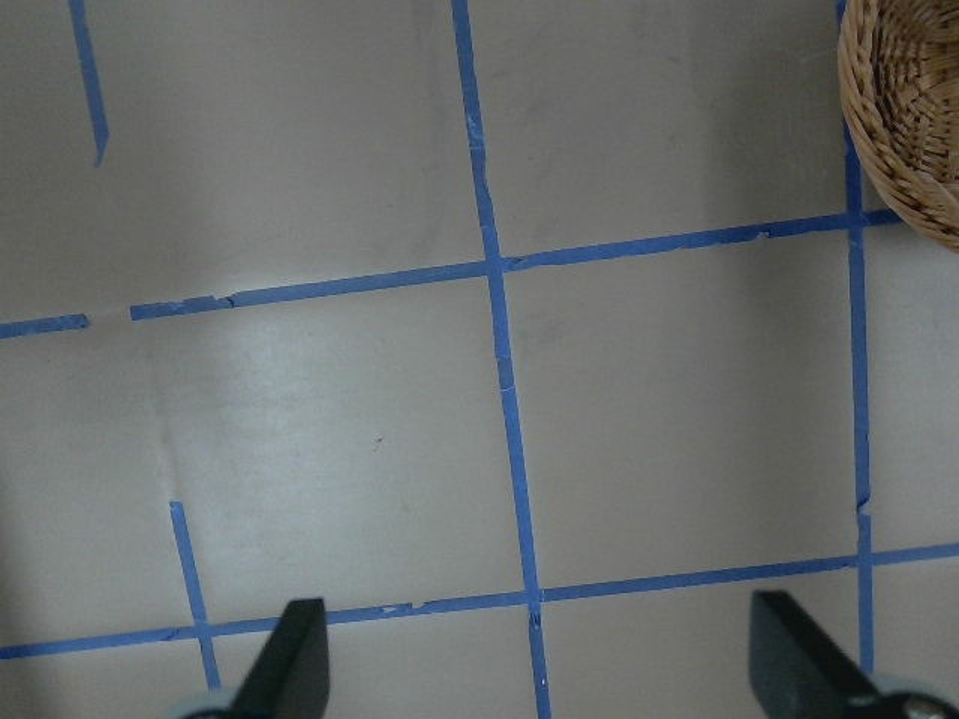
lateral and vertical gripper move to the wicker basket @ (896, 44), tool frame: 24.0 centimeters right, 22.0 centimeters up
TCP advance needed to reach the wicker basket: 29.0 centimeters
